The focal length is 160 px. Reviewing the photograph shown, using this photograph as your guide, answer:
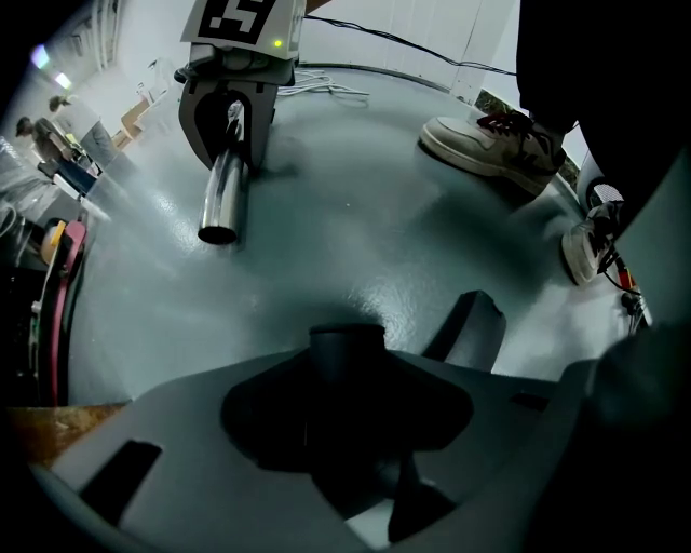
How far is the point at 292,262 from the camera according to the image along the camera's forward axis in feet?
0.425

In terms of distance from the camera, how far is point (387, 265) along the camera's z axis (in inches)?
5.24

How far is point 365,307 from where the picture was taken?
0.394ft

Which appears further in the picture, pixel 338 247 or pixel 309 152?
pixel 309 152

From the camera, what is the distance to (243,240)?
13.5 centimetres

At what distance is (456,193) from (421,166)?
2.30 inches

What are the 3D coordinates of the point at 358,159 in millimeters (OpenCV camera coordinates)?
(16, -145, 182)

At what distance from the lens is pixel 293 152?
18.4cm

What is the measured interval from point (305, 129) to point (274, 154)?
0.279ft

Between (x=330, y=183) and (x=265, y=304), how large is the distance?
138 mm

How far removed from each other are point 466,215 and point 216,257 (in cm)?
26.9

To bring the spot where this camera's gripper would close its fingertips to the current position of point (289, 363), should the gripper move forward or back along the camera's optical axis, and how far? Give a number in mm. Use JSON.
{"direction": "back", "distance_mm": 39}

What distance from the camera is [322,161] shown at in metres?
0.178

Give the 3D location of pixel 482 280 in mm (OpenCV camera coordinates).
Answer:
(133, 7, 133)

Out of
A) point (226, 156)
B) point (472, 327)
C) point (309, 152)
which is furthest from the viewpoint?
point (309, 152)

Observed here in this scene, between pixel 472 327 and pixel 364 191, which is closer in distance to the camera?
pixel 472 327

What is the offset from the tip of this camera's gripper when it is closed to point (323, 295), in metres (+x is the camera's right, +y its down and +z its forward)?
(-0.025, -0.037, 0.012)

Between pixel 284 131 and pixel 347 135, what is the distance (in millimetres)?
105

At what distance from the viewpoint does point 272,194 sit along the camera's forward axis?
0.509 ft

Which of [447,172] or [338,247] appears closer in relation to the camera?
[338,247]

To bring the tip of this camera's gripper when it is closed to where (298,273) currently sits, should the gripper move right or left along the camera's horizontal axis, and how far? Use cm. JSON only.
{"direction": "left", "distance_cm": 4.6}

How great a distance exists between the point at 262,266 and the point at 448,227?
0.183 m

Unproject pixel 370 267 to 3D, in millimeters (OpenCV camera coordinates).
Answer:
(20, -5, 132)

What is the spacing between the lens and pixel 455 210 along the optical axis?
16.2 cm

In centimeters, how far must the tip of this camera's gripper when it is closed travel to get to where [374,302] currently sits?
3.6

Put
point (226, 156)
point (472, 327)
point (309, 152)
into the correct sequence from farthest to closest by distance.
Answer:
point (309, 152) → point (226, 156) → point (472, 327)

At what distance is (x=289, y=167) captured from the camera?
0.172 m
